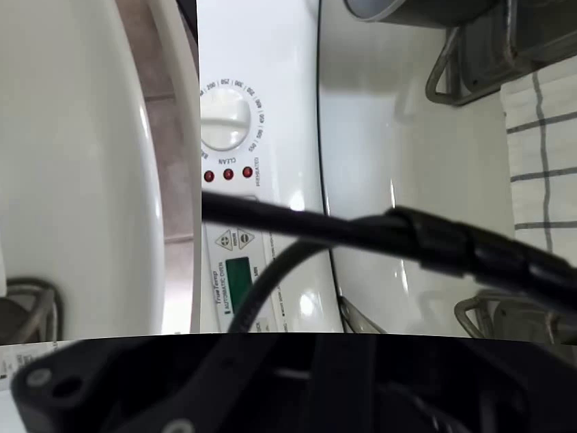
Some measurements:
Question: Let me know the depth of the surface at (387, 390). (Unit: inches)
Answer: Close to 3.2 in.

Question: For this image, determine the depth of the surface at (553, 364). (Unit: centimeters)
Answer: Around 9.2 cm.

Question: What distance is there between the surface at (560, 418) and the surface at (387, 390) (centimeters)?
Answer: Around 2.5 cm.

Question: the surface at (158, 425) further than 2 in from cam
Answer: yes

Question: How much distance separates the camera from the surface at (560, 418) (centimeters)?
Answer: It's roughly 7.5 cm from the lens.

